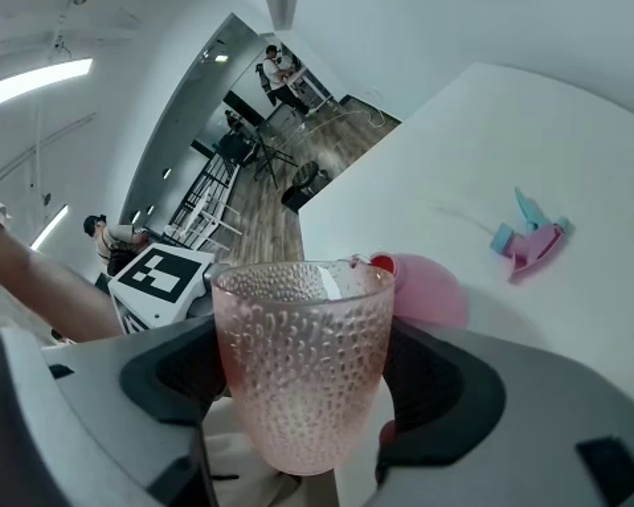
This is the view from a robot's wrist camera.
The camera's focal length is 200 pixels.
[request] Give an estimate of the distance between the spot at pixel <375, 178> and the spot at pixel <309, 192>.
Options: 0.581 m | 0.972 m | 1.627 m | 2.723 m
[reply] 1.627 m
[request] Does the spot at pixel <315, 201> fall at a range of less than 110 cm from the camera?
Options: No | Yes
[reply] Yes
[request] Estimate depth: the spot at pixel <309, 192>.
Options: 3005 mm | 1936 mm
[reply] 1936 mm
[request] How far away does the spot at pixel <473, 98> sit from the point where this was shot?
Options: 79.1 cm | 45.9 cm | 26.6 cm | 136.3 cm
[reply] 26.6 cm
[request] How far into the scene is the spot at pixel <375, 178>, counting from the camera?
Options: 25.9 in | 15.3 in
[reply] 15.3 in
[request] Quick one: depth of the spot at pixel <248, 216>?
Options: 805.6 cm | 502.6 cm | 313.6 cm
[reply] 313.6 cm
